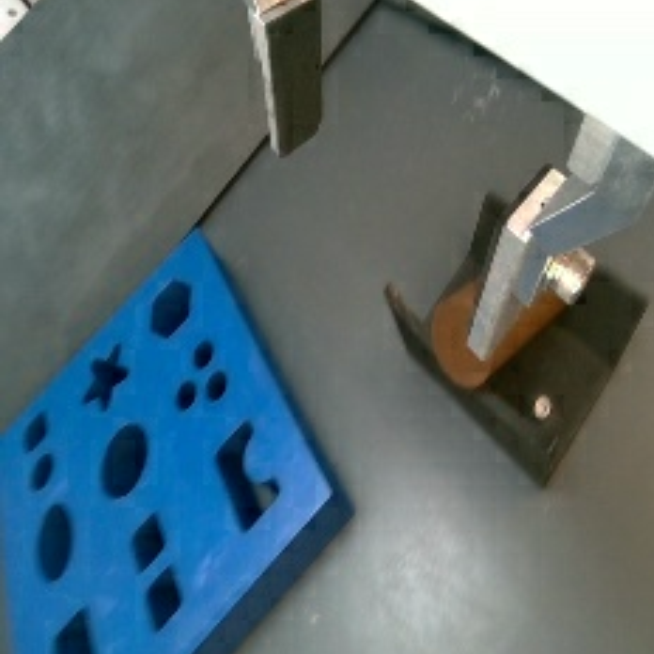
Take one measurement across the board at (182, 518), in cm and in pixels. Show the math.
Actual size: about 24.9 cm
Opposite edges: (46, 389), (272, 603)
Size in the image = sqrt((272 - 46)^2 + (603 - 389)^2) = 311 px
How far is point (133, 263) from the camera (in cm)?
44.9
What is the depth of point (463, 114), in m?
0.41
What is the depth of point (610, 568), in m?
0.26
